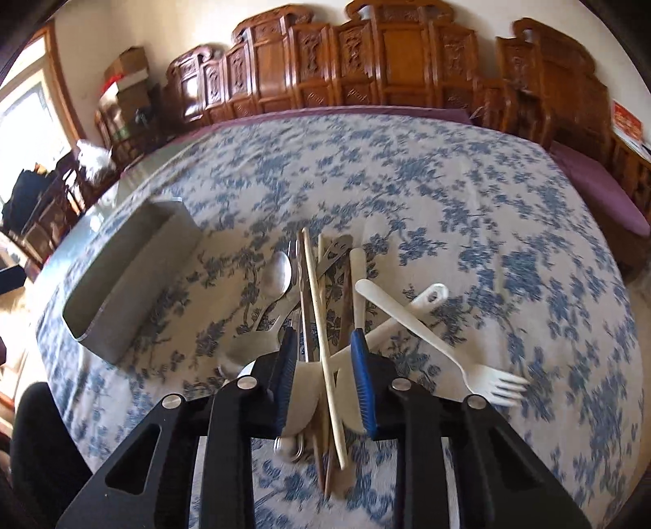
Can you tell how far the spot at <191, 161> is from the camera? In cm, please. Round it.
about 52 cm
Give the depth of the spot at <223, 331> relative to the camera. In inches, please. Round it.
about 8 in
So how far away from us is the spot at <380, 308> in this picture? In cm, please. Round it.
about 19 cm
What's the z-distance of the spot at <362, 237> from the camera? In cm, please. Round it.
about 25 cm
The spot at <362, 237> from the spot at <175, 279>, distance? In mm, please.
about 213 mm
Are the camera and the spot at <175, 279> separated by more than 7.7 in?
yes
